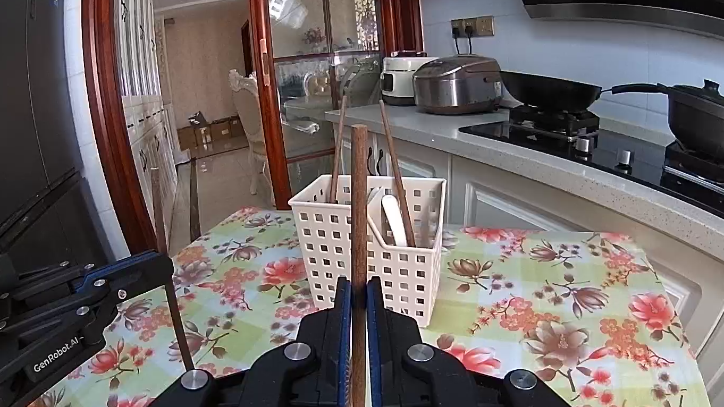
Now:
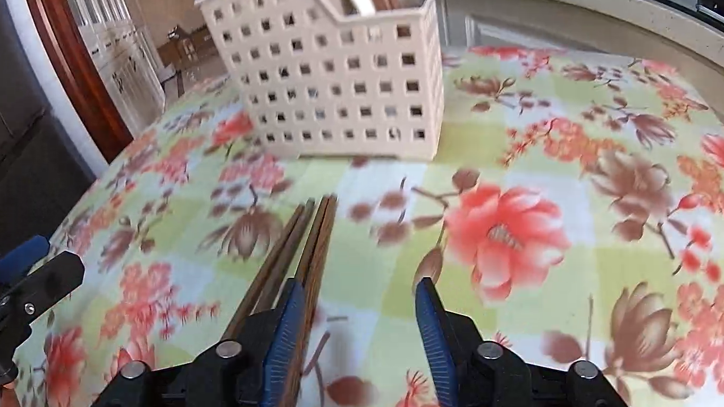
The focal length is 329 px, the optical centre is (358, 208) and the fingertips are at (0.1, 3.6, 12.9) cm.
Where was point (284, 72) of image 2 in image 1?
[341, 264]
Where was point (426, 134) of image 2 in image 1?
[424, 313]
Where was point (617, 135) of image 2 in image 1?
[557, 308]
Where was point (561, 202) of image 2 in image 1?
[502, 359]
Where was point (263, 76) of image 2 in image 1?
[326, 262]
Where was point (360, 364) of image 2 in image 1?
out of view
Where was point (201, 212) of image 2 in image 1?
[264, 337]
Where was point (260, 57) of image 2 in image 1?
[327, 252]
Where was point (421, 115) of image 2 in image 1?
[423, 303]
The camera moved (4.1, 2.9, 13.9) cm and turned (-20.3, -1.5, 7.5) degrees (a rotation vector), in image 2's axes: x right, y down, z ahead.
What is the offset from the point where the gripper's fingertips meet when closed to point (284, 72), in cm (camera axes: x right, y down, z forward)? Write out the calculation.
In image 1: (341, 264)
Lens distortion: too large to triangulate
Estimated depth: about 20.7 cm
Right of the camera: about -5.1 cm
Down from the camera: about -9.3 cm
From the fingertips = (right, down, depth) - fingertips = (-5.1, -9.3, 20.7) - (0.1, 3.6, 12.9) = (-5.2, -12.9, 7.8) cm
Between the fingers? no
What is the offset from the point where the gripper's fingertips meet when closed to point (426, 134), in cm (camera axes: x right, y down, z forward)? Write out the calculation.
In image 1: (424, 313)
Lens distortion: too large to triangulate
Estimated depth: about 21.2 cm
Right of the camera: about 4.5 cm
Down from the camera: about -4.9 cm
From the fingertips = (right, down, depth) - fingertips = (4.5, -4.9, 21.2) - (0.1, 3.6, 12.9) = (4.4, -8.5, 8.3) cm
Between the fingers? no
